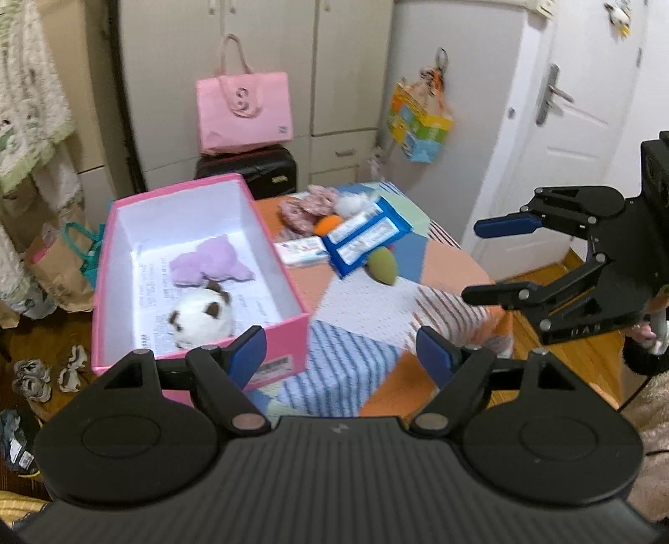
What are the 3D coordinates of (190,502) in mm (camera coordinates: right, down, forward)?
(-24, 39, 34)

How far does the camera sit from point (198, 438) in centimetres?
5.0

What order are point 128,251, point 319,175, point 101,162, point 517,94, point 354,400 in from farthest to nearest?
point 319,175, point 101,162, point 517,94, point 128,251, point 354,400

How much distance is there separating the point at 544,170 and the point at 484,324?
35.41 inches

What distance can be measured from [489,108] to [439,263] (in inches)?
25.03

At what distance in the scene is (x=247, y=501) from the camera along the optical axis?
0.036m

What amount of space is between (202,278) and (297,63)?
964mm

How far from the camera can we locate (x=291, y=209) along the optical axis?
1.676 feet

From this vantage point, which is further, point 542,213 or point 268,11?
point 268,11

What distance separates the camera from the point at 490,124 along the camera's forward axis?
2.671 ft

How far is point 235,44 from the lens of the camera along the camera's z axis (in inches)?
33.12

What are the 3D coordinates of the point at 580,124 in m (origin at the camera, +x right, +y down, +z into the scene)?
(0.944, -0.524, 0.855)

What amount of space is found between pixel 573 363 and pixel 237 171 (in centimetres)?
158.9

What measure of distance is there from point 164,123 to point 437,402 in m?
1.161

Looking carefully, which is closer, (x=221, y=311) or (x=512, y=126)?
(x=221, y=311)

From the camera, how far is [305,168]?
1.341 metres

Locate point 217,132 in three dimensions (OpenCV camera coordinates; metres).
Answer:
(-0.393, -0.412, 0.908)

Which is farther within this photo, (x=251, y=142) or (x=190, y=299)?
(x=251, y=142)

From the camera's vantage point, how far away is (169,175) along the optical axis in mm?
1034

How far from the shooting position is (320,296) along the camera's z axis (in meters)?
0.426

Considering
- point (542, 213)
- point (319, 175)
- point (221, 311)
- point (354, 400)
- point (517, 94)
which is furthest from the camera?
point (319, 175)

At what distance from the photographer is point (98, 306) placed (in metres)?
0.242

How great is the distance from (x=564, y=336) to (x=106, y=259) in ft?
1.423
